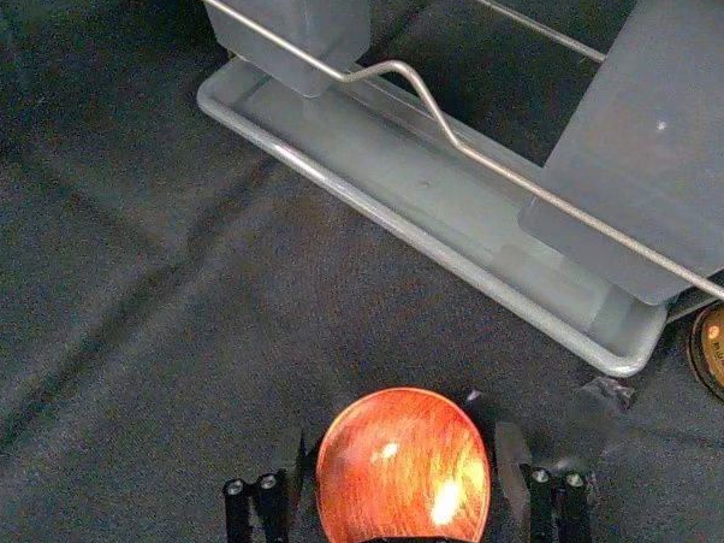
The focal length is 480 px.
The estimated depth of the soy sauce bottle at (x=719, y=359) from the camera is 18 centimetres.
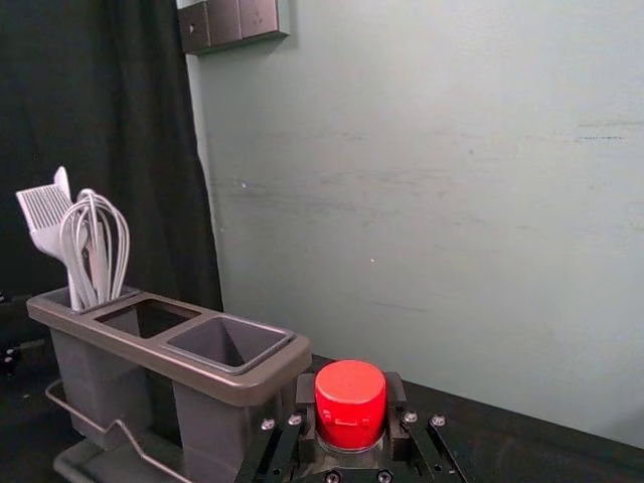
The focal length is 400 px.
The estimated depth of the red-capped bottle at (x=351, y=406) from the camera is 13 centimetres.
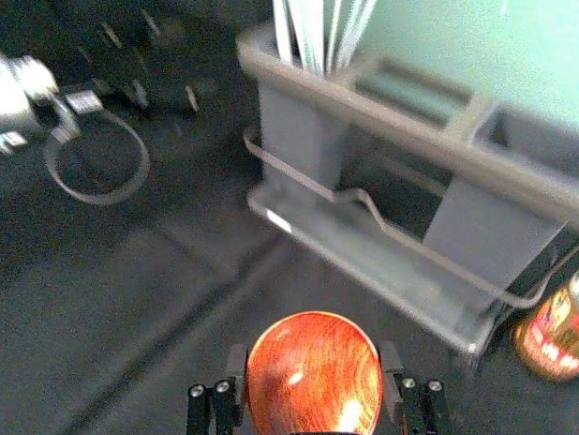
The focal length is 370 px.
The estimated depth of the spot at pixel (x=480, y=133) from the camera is 20 centimetres.
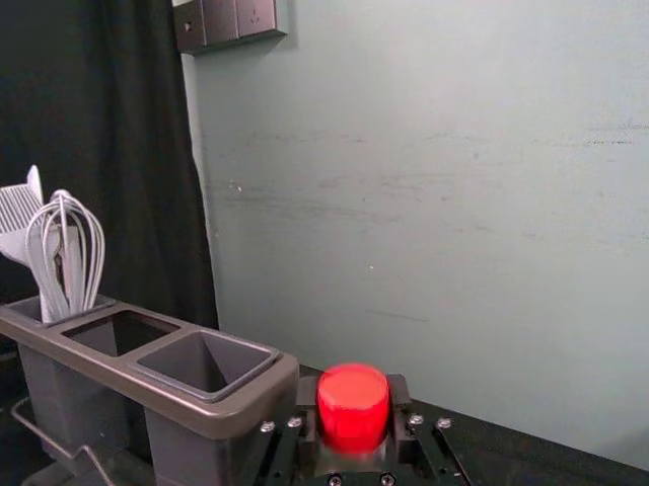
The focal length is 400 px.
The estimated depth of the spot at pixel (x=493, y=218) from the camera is 62 centimetres.
